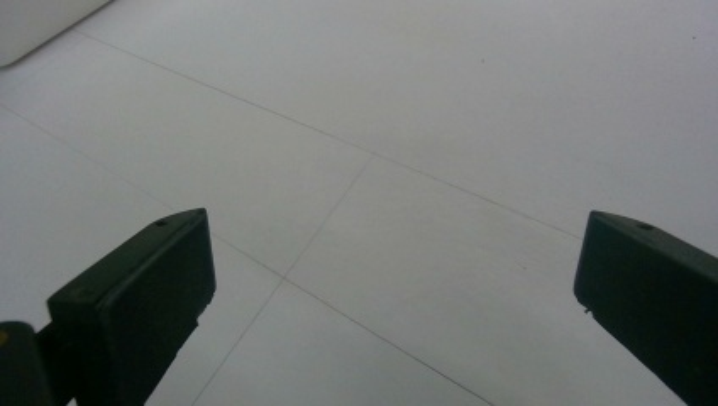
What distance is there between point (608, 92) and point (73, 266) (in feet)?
1.124

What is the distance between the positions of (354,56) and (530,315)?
21.4 cm

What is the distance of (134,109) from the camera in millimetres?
277

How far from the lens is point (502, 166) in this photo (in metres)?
0.214

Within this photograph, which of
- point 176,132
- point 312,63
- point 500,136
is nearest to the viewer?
point 500,136

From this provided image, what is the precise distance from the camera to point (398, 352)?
16.8 cm

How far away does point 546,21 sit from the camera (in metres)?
0.277

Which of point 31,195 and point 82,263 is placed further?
point 31,195

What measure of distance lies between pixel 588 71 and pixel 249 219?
0.240 meters

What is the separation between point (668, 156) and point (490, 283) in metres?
0.129

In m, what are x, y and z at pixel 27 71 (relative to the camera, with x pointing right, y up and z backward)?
(-0.284, 0.112, -0.315)

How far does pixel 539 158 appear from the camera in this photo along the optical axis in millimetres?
214

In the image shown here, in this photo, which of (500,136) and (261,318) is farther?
(500,136)

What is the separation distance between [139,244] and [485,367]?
147 mm

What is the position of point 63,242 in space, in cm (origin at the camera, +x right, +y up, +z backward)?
(-17.8, -2.4, -22.1)

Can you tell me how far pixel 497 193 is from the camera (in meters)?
0.205

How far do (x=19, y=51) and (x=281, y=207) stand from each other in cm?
29.9

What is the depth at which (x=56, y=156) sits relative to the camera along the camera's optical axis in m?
0.259

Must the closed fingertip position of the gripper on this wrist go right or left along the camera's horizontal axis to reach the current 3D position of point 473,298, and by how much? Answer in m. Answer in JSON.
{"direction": "right", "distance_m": 0.047}

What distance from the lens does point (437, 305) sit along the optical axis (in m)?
0.178

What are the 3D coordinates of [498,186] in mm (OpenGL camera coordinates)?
(79, 9, -208)

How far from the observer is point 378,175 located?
0.221 meters

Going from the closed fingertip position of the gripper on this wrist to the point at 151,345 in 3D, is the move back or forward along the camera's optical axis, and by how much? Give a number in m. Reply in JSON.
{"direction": "back", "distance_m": 0.043}

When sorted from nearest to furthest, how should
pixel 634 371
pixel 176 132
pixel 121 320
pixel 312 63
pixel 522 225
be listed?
pixel 121 320
pixel 634 371
pixel 522 225
pixel 176 132
pixel 312 63

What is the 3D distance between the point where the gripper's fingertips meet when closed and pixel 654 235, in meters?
0.064

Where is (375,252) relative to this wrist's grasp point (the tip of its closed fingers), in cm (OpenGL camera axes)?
(0.0, -2.0, -8.3)
